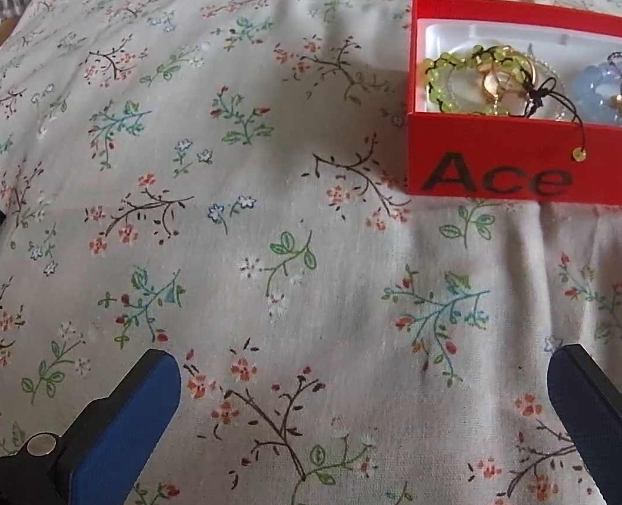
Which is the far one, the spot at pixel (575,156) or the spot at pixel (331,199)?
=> the spot at pixel (331,199)
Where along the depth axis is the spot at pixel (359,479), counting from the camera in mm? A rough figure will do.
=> 146 mm
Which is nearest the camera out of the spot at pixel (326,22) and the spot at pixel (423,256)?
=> the spot at pixel (423,256)
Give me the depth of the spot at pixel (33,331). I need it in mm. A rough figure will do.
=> 193 mm
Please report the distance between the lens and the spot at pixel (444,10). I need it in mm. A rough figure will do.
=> 200 mm
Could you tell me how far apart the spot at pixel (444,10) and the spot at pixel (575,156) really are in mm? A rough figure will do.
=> 111 mm
